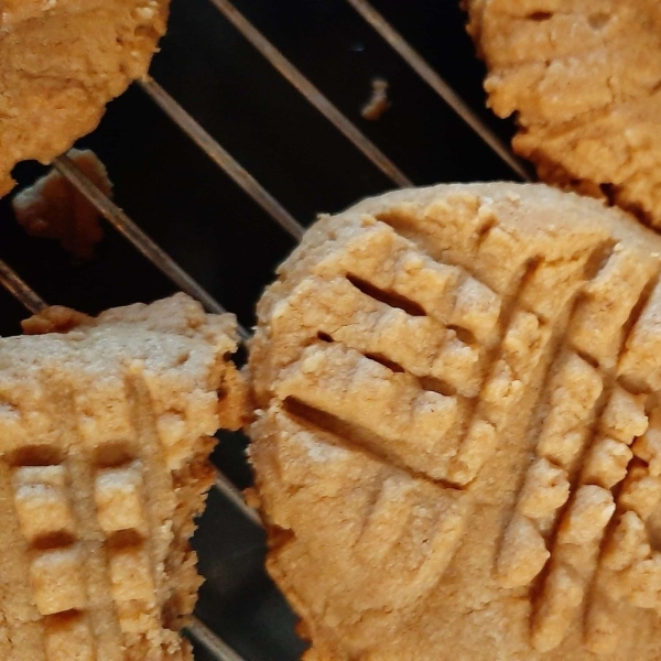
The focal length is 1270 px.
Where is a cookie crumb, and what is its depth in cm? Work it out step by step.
Location: (65, 207)
Edge pixels: (45, 238), (95, 154)
Size in the image = √((95 - 45)² + (238 - 154)²) = 98 px
Physical size ≈ 1.3 cm
Depth = focal length · physical size / size in the image = 1270 · 1.3 / 98 = 16.8 cm
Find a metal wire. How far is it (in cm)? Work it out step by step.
Location: (137, 235)
Edge pixels: (55, 160), (245, 338)
Size in the image = √((245 - 55)² + (338 - 160)²) = 260 px
Physical size ≈ 3.4 cm
Depth = focal length · physical size / size in the image = 1270 · 3.4 / 260 = 16.6 cm
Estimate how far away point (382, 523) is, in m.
0.139
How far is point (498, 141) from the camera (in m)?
0.171
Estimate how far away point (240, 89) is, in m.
0.171
